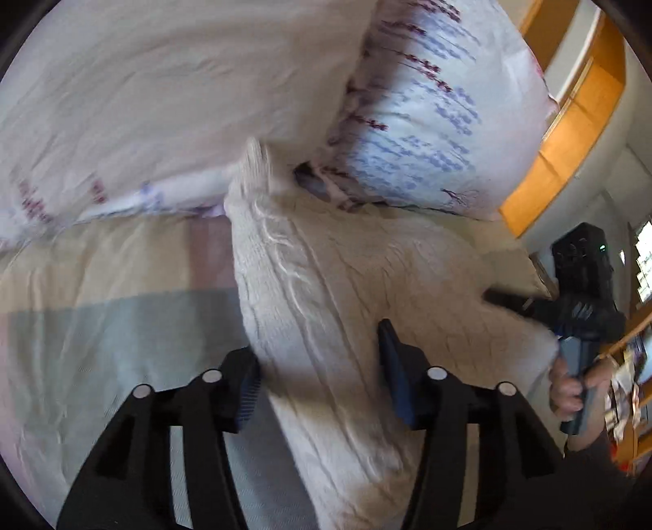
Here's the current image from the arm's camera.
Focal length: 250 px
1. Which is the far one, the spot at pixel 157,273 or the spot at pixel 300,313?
The spot at pixel 157,273.
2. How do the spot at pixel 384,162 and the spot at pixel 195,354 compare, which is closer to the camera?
The spot at pixel 195,354.
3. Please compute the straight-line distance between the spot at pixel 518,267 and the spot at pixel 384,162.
38.0 cm.
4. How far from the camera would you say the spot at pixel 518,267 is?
40.0 cm.
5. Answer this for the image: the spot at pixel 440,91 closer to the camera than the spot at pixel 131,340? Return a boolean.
False
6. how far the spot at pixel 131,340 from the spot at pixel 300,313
10.9 cm.
